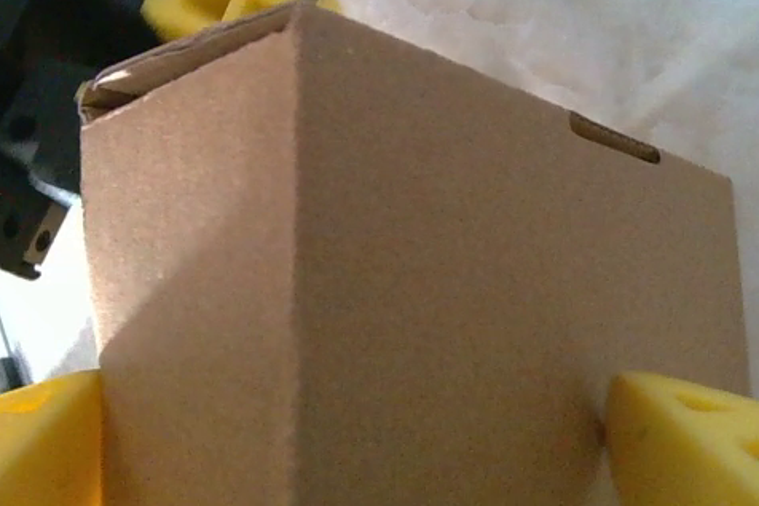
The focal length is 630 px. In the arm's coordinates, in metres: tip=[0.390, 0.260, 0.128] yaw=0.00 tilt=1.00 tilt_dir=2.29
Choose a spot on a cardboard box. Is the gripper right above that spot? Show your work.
Cardboard box: pixel (408, 323)
Going straight down, the gripper lands at: (364, 405)
Gap right in the image: about 0.021 m
Gap up in the image: about 0.012 m
Image right, in the arm's axes = (cos(yaw), sin(yaw)) = (cos(0.00), sin(0.00)) = (1.000, 0.000)
Image up, in the arm's axes = (-sin(yaw), cos(yaw)) = (0.000, 1.000)
Move = gap right * image right + gap up * image up = 0.021 * (1.000, 0.000) + 0.012 * (0.000, 1.000) = (0.021, 0.012) m
New position = tip + move = (0.390, 0.260) + (0.021, 0.012) = (0.411, 0.272) m
Length of the move = sqrt(0.021^2 + 0.012^2) = 0.024 m
Lined up (within 0.02 m)? 0.024 >= 0.02, so no
